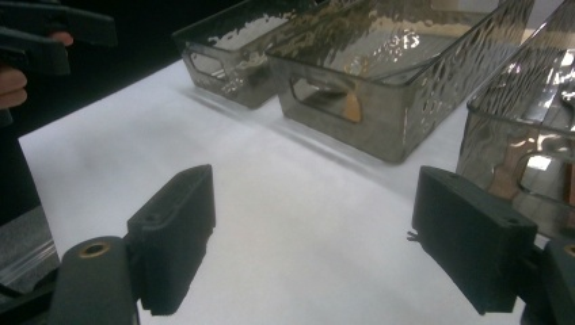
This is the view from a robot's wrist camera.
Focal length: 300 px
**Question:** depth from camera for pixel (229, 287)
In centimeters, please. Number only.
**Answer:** 19.9

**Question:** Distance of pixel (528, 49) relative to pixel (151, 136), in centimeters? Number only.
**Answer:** 38.2

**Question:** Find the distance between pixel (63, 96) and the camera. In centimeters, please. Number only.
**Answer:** 103.4

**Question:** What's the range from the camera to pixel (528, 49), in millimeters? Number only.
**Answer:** 212

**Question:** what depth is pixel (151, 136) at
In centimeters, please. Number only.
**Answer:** 36.8

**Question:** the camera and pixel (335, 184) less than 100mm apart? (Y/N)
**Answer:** N

